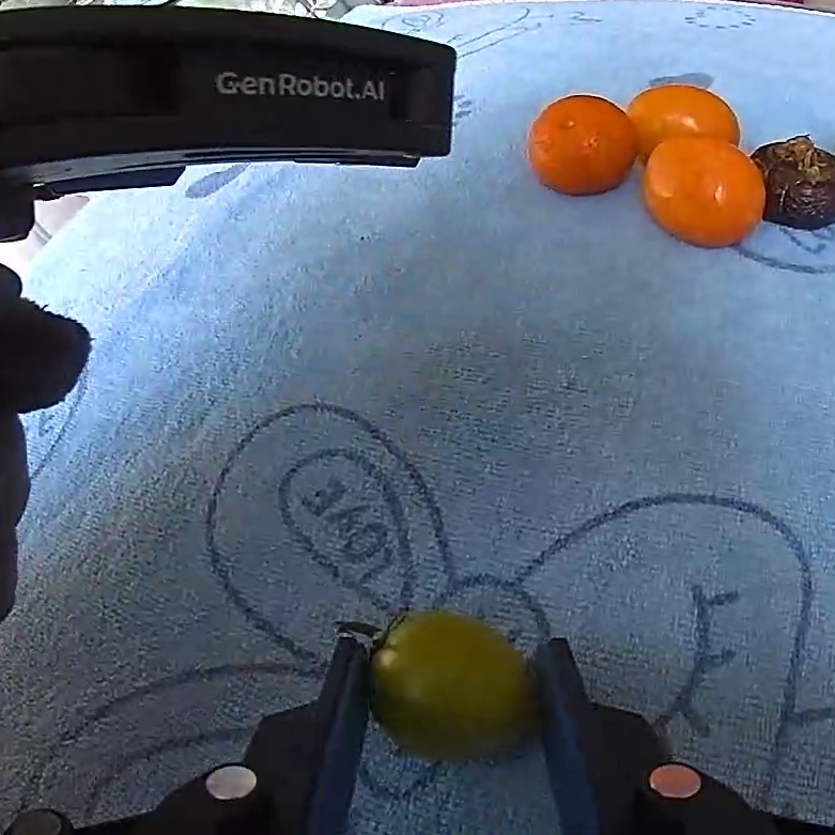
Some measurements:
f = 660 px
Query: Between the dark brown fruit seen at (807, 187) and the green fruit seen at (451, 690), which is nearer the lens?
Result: The green fruit is closer to the camera.
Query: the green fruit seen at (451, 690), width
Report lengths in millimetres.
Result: I'd say 29mm.
